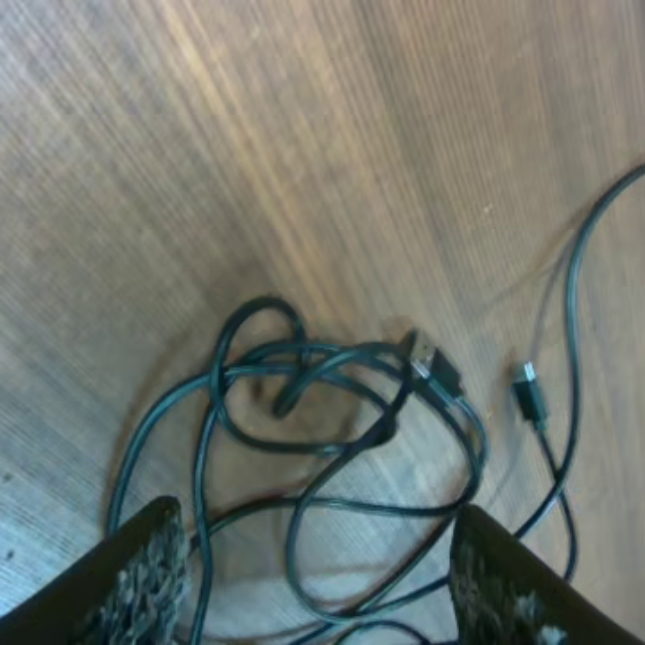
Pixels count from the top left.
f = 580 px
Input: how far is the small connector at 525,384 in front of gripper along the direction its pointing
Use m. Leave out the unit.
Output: 0.126
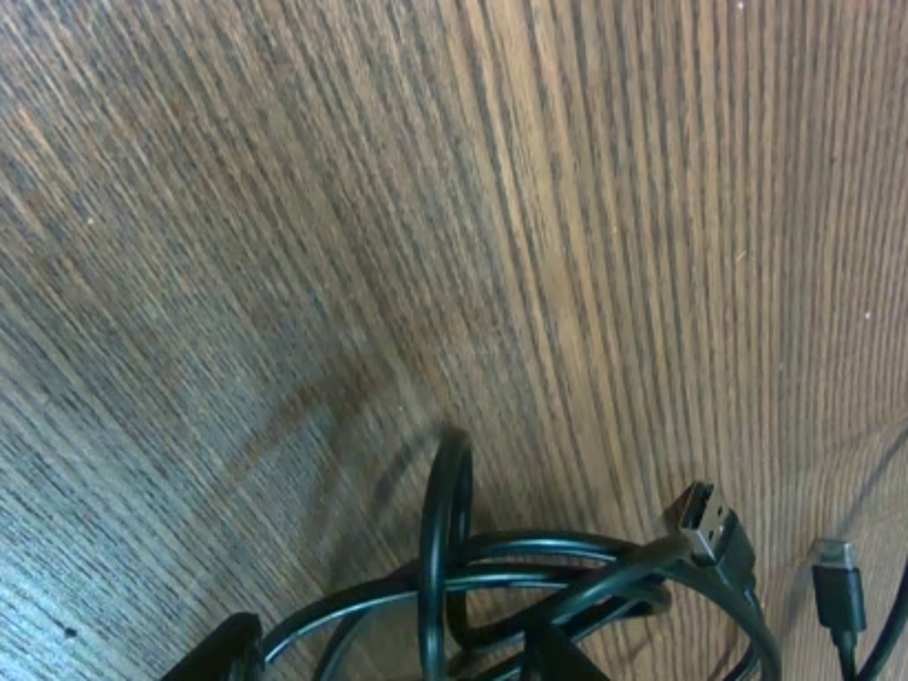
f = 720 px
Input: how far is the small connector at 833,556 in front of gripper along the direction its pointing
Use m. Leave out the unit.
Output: 0.079
